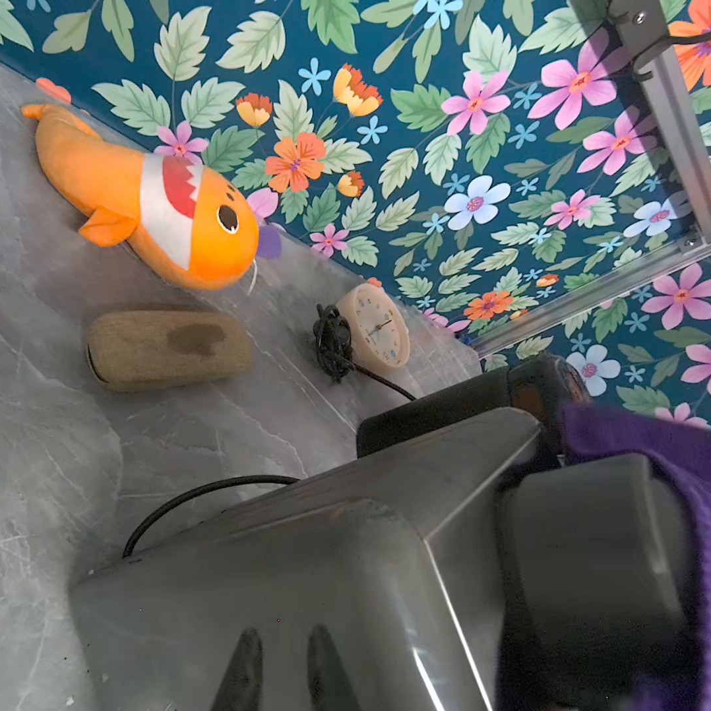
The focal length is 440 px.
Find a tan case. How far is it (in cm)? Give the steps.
Location: (171, 349)
Opposite edges: (87, 355), (249, 339)
Size in pixels = sqrt((249 - 87)^2 + (355 - 339)^2) = 163 px
True size ≈ 15.3 cm
Distance from the camera = focal length * true size / size in pixels = 440 * 15.3 / 163 = 41.3 cm
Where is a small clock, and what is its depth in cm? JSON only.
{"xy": [373, 332], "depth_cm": 61.6}
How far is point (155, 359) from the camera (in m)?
0.367
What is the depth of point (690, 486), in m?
0.136
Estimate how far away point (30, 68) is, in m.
0.428
